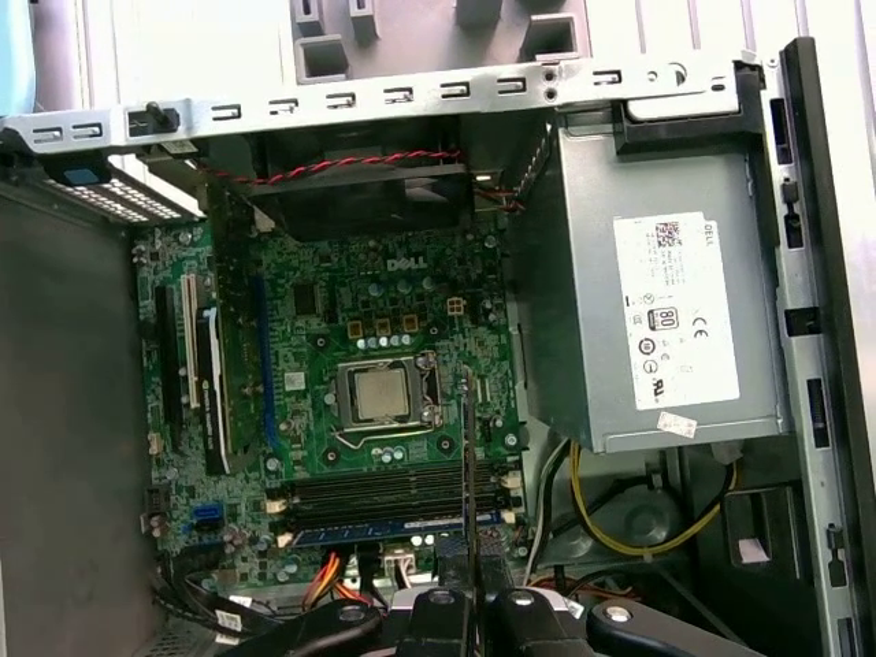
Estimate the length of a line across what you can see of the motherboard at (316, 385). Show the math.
True span ≈ 24.2 cm
Edge pixels: (145, 392), (513, 377)
Span in the image = √((513 − 145)² + (392 − 377)²) = 368 px
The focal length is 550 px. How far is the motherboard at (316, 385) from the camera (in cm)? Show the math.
Distance from the camera = focal length × true span / span in the image = 550 × 24.2 / 368 = 36.2 cm
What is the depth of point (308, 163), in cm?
22.0
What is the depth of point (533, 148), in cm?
25.8
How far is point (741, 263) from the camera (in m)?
0.220
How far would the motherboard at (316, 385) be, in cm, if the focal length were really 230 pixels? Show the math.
Distance from the camera = focal length × true span / span in the image = 230 × 24.2 / 368 = 15.1 cm
